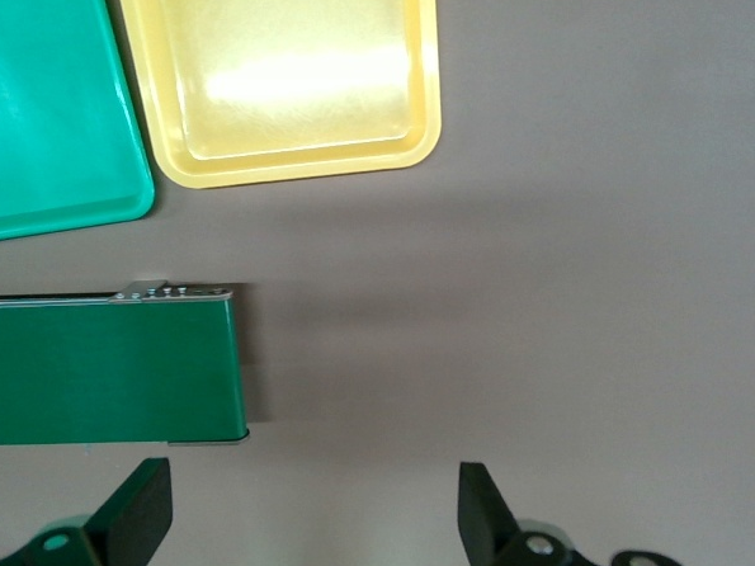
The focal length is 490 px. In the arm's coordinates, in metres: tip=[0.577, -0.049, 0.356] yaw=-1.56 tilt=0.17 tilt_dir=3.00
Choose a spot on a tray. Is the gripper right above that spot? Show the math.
Tray: pixel (268, 84)
Where the gripper would land: (346, 256)
Gap right in the image ≈ -0.070 m
Gap up in the image ≈ 0.167 m
Image right, in the arm's axes = (cos(yaw), sin(yaw)) = (cos(-1.56), sin(-1.56)) = (0.011, -1.000)
Image up, in the arm's axes = (-sin(yaw), cos(yaw)) = (1.000, 0.011)
Move = gap right * image right + gap up * image up = -0.070 * (0.011, -1.000) + 0.167 * (1.000, 0.011) = (0.166, 0.072) m
Goal = tip + move = (0.577, -0.049) + (0.166, 0.072) = (0.743, 0.023) m
Distance to move = sqrt(0.166^2 + 0.072^2) = 0.181 m
Lined up (within 0.02 m)? 0.181 >= 0.02, so no
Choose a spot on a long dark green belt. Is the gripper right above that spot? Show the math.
Long dark green belt: pixel (136, 363)
Where the gripper would land: (346, 256)
Gap right in the image ≈ -0.204 m
Gap up in the image ≈ -0.090 m
Image right, in the arm's axes = (cos(yaw), sin(yaw)) = (cos(-1.56), sin(-1.56)) = (0.011, -1.000)
Image up, in the arm's axes = (-sin(yaw), cos(yaw)) = (1.000, 0.011)
Move = gap right * image right + gap up * image up = -0.204 * (0.011, -1.000) + (-0.090) * (1.000, 0.011) = (-0.092, 0.203) m
Goal = tip + move = (0.577, -0.049) + (-0.092, 0.203) = (0.485, 0.154) m
Distance to move = sqrt((-0.092)^2 + 0.203^2) = 0.223 m
Lined up (within 0.02 m)? 0.223 >= 0.02, so no
